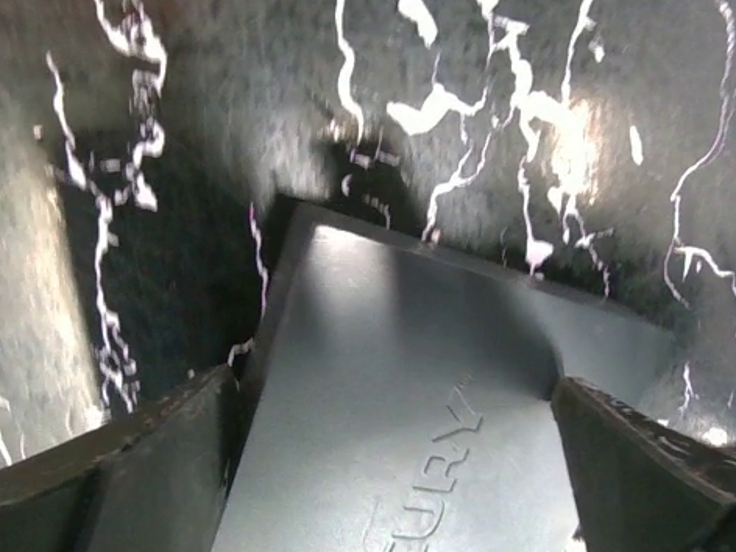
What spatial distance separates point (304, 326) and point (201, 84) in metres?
0.056

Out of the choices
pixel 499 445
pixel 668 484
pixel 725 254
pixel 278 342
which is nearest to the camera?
pixel 668 484

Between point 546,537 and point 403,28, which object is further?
point 546,537

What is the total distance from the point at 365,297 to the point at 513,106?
64 millimetres

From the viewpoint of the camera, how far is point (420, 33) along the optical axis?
142mm

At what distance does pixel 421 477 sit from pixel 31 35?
0.126m

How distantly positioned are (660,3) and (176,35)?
117 millimetres

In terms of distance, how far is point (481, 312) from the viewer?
136 mm

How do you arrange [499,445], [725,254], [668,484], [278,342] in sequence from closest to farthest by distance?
[668,484], [278,342], [499,445], [725,254]

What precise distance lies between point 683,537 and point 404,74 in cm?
11.1

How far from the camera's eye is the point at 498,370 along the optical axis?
0.141 metres

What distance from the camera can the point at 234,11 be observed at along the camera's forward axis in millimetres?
132

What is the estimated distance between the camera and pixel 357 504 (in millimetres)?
143

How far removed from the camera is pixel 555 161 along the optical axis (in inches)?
6.24

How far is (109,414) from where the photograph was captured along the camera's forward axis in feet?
0.493

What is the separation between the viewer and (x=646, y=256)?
17.4 cm

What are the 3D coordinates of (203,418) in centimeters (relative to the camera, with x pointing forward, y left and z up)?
(12.2, 3.3, -2.9)

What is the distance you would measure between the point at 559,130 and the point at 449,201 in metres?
0.034

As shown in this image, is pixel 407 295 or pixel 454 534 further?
pixel 454 534

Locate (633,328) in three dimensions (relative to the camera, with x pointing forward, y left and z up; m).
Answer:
(0.150, -0.068, -0.013)

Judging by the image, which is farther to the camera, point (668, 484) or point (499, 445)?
point (499, 445)

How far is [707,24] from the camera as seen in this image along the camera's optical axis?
0.157 metres

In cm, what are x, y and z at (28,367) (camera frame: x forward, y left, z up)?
(14.3, 7.7, -2.1)
